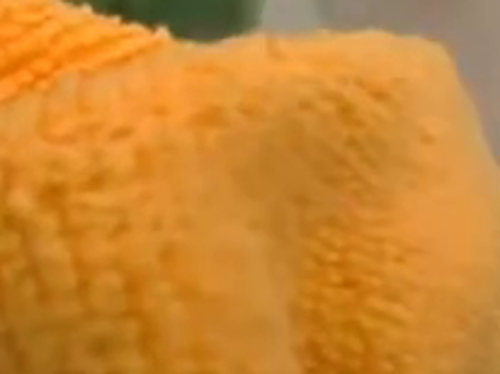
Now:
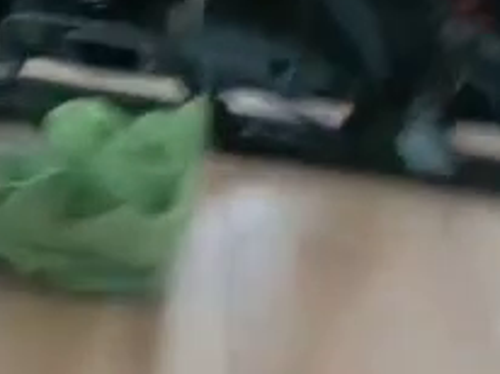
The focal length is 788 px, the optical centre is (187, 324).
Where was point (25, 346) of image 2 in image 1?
hidden
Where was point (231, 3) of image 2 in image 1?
out of view
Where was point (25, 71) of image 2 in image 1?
out of view
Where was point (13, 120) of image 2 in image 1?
out of view
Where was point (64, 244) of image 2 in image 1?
out of view
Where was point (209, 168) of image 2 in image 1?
out of view
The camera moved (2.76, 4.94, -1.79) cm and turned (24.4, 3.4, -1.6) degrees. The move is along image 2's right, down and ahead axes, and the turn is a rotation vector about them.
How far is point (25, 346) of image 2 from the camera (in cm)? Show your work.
Same point in image 1: hidden, so can't triangulate
Estimated depth: about 45.4 cm
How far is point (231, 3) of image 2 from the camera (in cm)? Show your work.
Same point in image 1: out of view, so can't triangulate
Estimated depth: about 26.1 cm
